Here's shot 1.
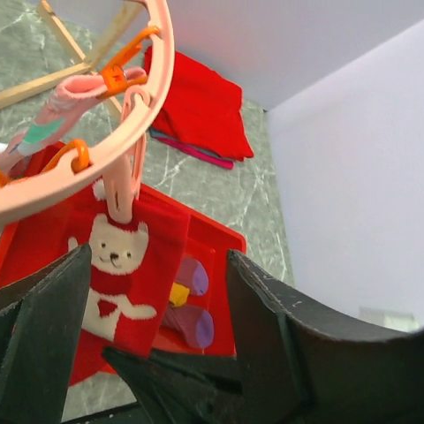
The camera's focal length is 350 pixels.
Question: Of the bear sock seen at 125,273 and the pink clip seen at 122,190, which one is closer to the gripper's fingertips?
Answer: the pink clip

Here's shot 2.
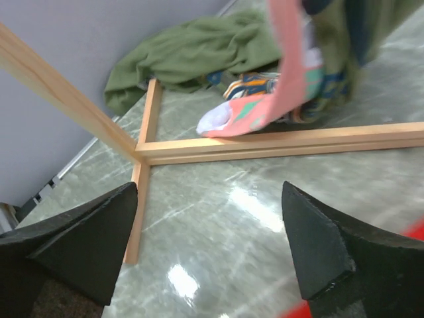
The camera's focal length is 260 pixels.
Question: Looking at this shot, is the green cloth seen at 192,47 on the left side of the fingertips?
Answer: yes

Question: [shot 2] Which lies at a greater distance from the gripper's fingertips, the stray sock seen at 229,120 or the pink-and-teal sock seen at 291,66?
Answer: the stray sock

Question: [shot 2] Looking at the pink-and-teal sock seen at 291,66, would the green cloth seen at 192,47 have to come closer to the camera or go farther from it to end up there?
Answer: closer

